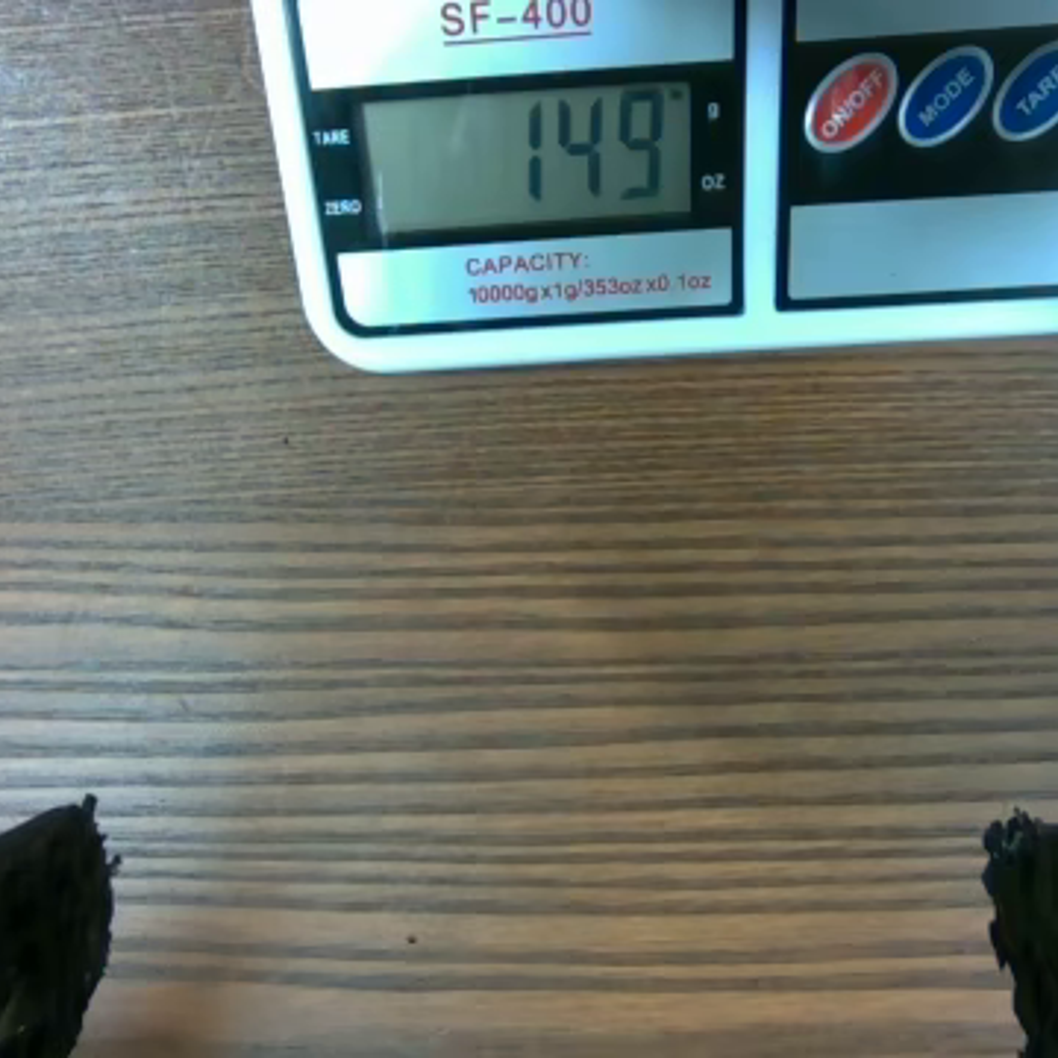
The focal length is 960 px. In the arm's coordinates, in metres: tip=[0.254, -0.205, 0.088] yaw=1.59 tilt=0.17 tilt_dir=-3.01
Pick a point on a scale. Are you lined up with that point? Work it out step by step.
Scale: at (606, 177)
Going straight down, the gripper lands at: (578, 559)
Error right in the image ≈ 0.004 m
Error up in the image ≈ 0.070 m
Image right, in the arm's axes = (cos(yaw), sin(yaw)) = (cos(1.59), sin(1.59)) = (-0.019, 1.000)
Image up, in the arm's axes = (-sin(yaw), cos(yaw)) = (-1.000, -0.019)
Move = error right · image right + error up · image up = 0.004 · (-0.019, 1.000) + 0.070 · (-1.000, -0.019) = (-0.070, 0.003) m
New position = tip + move = (0.254, -0.205) + (-0.070, 0.003) = (0.184, -0.202) m
Length of the move = √((-0.070)² + 0.003²) = 0.070 m
Lined up (within 0.02 m)? 0.070 ≥ 0.02, so no
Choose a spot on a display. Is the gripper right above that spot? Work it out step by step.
Display: at (521, 157)
Going straight down, the gripper lands at: (578, 559)
Error right in the image ≈ -0.009 m
Error up in the image ≈ 0.073 m
Image right, in the arm's axes = (cos(yaw), sin(yaw)) = (cos(1.59), sin(1.59)) = (-0.019, 1.000)
Image up, in the arm's axes = (-sin(yaw), cos(yaw)) = (-1.000, -0.019)
Move = error right · image right + error up · image up = -0.009 · (-0.019, 1.000) + 0.073 · (-1.000, -0.019) = (-0.073, -0.010) m
New position = tip + move = (0.254, -0.205) + (-0.073, -0.010) = (0.181, -0.215) m
Length of the move = √((-0.073)² + (-0.010)²) = 0.074 m
Lined up (within 0.02 m)? 0.074 ≥ 0.02, so no
